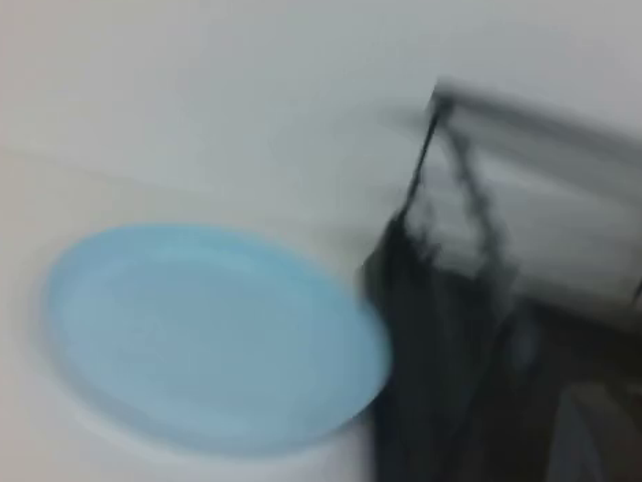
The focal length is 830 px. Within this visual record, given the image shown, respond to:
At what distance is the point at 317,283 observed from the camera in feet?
1.896

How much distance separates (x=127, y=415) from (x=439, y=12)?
34.0cm

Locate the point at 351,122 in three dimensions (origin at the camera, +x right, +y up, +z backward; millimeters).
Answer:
(23, 88, -616)

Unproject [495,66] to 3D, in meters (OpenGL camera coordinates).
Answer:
(0.122, 0.123, -0.590)

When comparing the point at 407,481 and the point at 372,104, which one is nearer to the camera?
the point at 407,481

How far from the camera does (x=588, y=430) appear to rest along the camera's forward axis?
99 mm

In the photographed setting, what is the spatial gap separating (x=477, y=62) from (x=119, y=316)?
12.02 inches

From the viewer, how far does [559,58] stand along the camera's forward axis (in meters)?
0.586

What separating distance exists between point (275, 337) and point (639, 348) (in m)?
0.278

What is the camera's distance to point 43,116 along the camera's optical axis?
61.0 centimetres

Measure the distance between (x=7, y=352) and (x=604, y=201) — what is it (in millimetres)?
453

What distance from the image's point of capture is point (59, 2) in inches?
22.47

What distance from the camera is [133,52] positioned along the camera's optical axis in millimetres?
588

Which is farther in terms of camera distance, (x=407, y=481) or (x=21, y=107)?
(x=21, y=107)

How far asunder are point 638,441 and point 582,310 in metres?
0.561

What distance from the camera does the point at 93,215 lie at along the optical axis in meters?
0.545

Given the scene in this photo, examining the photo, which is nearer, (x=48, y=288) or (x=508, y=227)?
(x=48, y=288)

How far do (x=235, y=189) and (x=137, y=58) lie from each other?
4.83 inches

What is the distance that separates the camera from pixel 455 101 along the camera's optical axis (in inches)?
22.97

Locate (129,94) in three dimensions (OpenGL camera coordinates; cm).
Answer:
(-14.0, 10.7, -60.4)

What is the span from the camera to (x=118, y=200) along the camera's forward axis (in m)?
0.577
